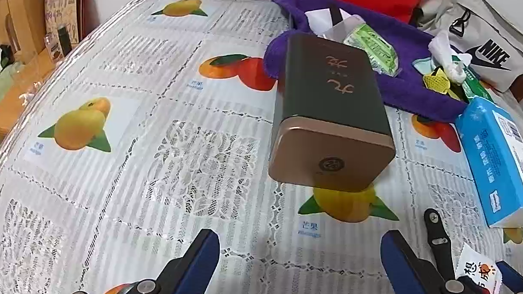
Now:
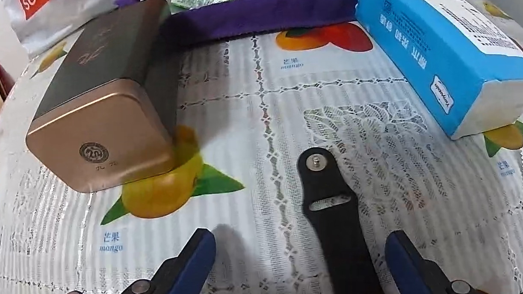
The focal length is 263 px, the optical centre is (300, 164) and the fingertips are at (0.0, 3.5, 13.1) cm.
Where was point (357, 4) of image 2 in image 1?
[461, 115]
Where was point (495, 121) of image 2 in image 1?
[512, 224]
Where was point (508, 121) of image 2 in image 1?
[518, 226]
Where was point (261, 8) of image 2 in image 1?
[413, 96]
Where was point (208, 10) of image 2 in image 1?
[386, 80]
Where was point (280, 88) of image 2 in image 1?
[415, 161]
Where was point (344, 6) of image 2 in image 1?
[454, 114]
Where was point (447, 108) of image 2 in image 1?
[495, 210]
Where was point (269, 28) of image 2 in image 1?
[410, 109]
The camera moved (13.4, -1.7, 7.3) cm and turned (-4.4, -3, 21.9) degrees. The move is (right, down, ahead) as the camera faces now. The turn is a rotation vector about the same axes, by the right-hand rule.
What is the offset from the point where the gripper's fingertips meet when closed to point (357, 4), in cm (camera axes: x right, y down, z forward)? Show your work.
In image 1: (461, 115)
Lens distortion: too large to triangulate
Depth by eye ≈ 20.8 cm
Right of the camera ≈ 5.4 cm
Down from the camera ≈ -14.9 cm
Offset = (right, down, depth) − fingertips = (5.4, -14.9, 20.8) − (0.0, 3.5, 13.1) = (5.4, -18.4, 7.7) cm
Between the fingers? no
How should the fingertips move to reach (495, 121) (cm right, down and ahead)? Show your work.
In image 1: (512, 224)
Lens distortion: too large to triangulate
Depth by eye ≈ 14.8 cm
Right of the camera ≈ 13.9 cm
Down from the camera ≈ -3.1 cm
Offset = (right, down, depth) − fingertips = (13.9, -3.1, 14.8) − (0.0, 3.5, 13.1) = (13.9, -6.6, 1.7) cm
Between the fingers? no
